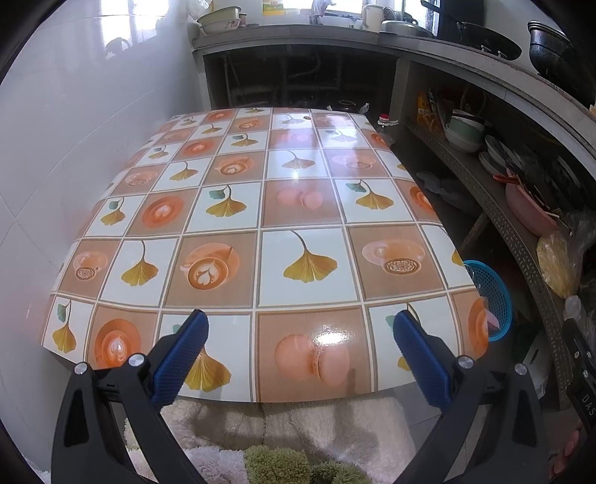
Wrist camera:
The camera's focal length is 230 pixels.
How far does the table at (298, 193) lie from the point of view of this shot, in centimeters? 29.1 cm
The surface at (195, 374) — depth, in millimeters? 152 mm
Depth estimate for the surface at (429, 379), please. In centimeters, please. 6.4 cm
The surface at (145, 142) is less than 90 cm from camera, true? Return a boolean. True
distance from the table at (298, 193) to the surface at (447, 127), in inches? 32.0 in
